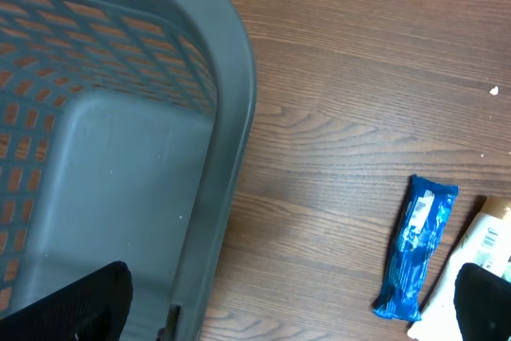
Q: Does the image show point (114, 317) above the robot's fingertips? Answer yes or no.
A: no
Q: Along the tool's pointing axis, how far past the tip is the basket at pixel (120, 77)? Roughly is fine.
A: 27 centimetres
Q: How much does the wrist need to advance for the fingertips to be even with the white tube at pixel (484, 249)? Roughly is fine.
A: 22 centimetres
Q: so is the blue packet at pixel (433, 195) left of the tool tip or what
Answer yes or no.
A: no
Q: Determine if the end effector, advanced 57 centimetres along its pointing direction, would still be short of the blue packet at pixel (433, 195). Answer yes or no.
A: no
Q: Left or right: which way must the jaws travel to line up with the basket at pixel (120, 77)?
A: left
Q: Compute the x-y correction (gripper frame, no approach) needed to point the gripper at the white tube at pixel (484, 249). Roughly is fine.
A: right 24 centimetres, down 18 centimetres
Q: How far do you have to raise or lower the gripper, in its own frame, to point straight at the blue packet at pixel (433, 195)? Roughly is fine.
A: down 12 centimetres
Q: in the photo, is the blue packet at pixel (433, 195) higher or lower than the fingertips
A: higher
